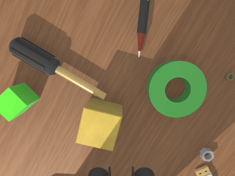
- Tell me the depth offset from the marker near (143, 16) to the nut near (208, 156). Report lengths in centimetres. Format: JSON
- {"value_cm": 5}
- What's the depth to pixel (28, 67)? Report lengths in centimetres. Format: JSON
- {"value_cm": 22}
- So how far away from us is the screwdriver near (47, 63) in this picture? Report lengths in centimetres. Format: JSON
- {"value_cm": 20}
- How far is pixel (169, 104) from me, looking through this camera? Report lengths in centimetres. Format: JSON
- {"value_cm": 21}
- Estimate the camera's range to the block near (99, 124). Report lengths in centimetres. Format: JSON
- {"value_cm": 19}
